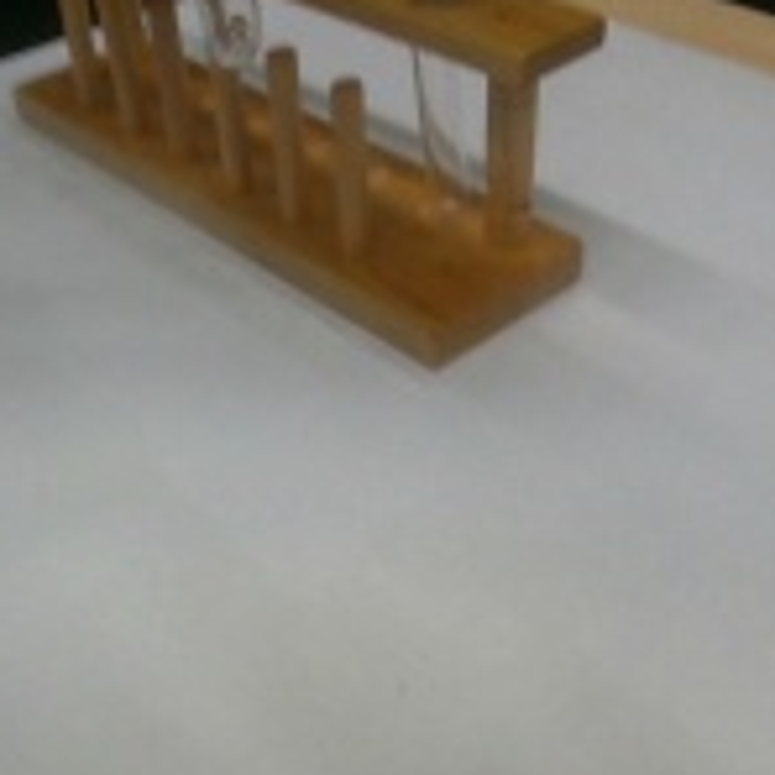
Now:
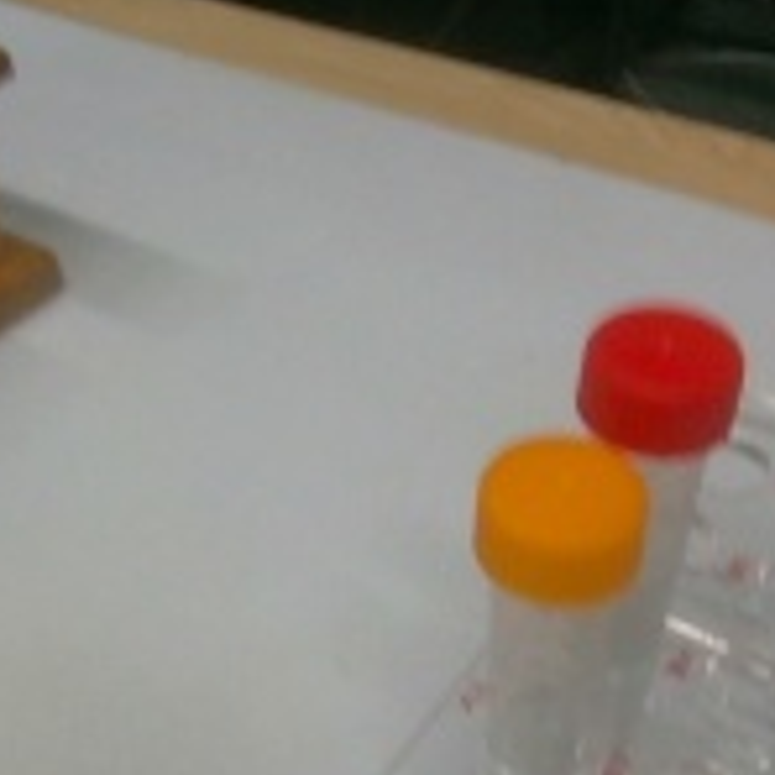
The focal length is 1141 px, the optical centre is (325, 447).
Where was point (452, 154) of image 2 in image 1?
out of view
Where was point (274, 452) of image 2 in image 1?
out of view
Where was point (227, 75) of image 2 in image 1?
[717, 66]
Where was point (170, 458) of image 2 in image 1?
[736, 488]
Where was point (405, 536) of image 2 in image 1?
out of view
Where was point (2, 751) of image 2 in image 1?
out of view
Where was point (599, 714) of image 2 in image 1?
out of view
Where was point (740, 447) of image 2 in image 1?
out of view
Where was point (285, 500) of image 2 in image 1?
out of view
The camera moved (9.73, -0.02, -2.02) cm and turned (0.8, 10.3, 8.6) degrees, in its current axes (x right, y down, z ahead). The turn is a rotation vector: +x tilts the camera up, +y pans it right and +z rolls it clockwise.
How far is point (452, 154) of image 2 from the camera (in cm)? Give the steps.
Match in image 1: out of view, so can't triangulate
Depth by eye ~ 45.3 cm
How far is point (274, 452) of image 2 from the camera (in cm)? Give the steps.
Match in image 1: out of view, so can't triangulate
Depth by eye ~ 32.6 cm
